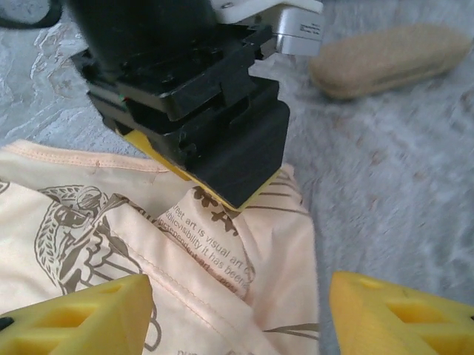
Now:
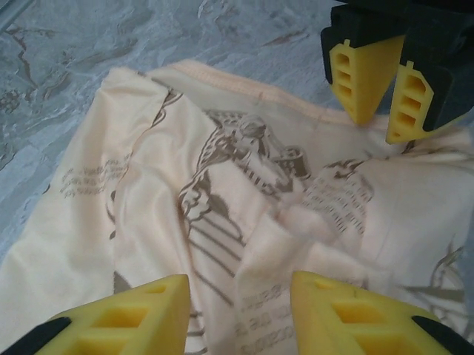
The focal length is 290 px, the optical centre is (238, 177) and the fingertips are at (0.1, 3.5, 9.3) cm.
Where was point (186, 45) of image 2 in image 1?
[17, 111]
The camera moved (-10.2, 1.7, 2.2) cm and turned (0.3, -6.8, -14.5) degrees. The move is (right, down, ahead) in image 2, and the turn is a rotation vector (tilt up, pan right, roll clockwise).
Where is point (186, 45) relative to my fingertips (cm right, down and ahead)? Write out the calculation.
In image 1: (17, 111)
Lens distortion: small
With the camera's turn undone = (17, 111) rotated by (-0.3, 6.8, 14.5) degrees = (88, 72)
Parallax in x = 88 − 186 = -98 px
Pixels from centre = 88 − 238 = -150 px
Depth = (focal length × move right − pixels from centre × move ahead) ÷ parallax = (290 × (-10.2) − (-150) × 2.2) ÷ (-98) = (-2958 − (-330)) ÷ (-98) = -2628 ÷ (-98) = 26.8 cm
Right of the camera ≈ -4.8 cm
Down from the camera ≈ -12.4 cm
Offset = (right, down, depth) − fingertips = (-4.8, -12.4, 26.8) − (0.1, 3.5, 9.3) = (-4.9, -15.9, 17.5) cm
Between the fingers? no
